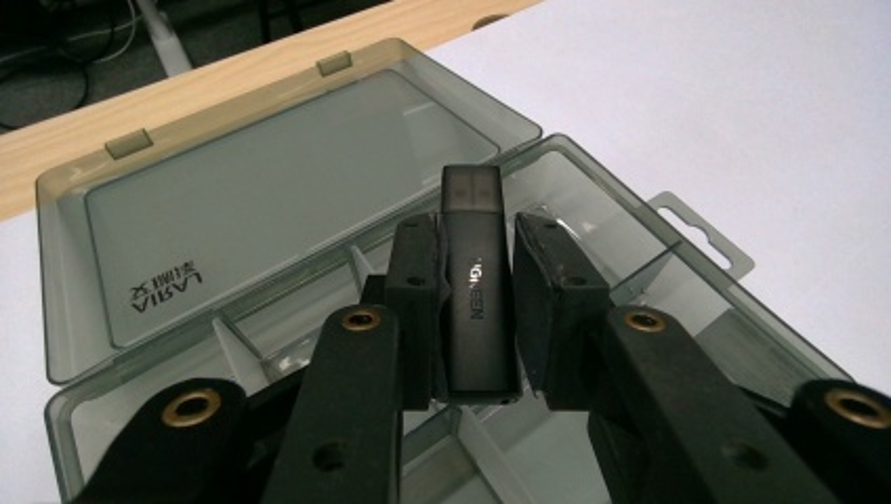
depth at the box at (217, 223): 203 millimetres
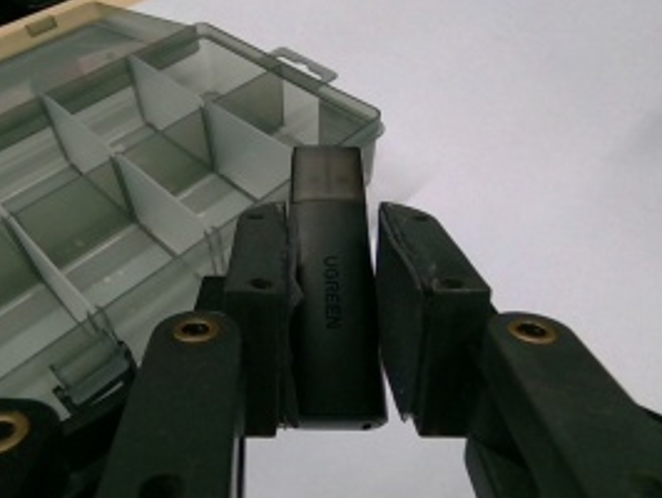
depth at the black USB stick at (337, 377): 86 millimetres
